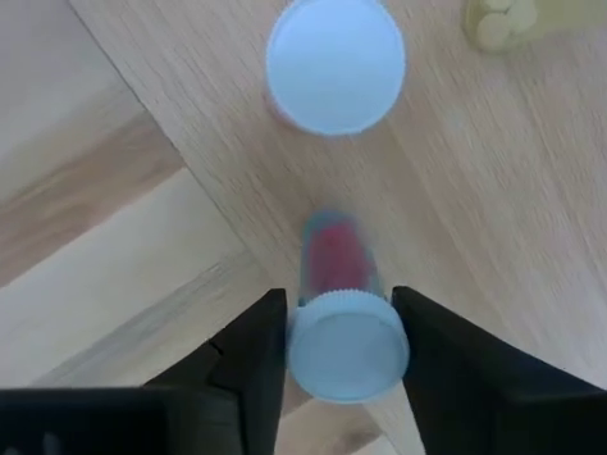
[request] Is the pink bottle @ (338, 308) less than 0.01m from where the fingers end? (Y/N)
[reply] N
